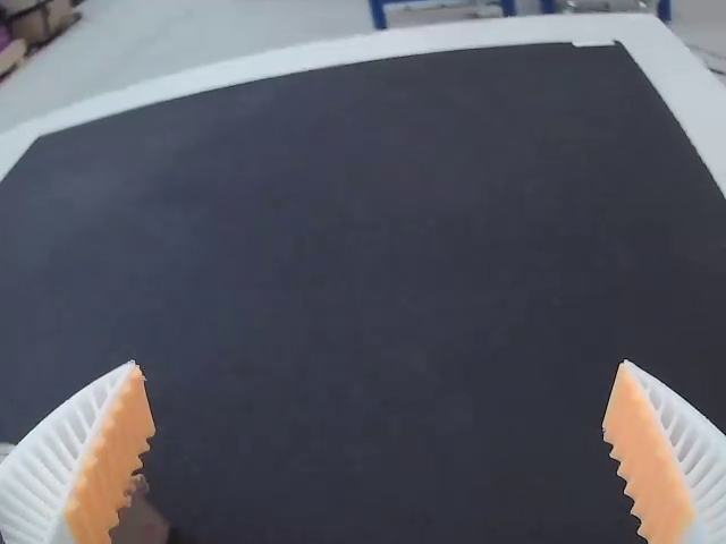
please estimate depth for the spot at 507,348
42.2 centimeters.
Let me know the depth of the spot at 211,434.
41.4 centimeters.
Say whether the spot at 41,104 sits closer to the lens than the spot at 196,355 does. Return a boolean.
False
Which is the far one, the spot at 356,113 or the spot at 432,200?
The spot at 356,113.
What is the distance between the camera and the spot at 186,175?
71.1 centimeters.
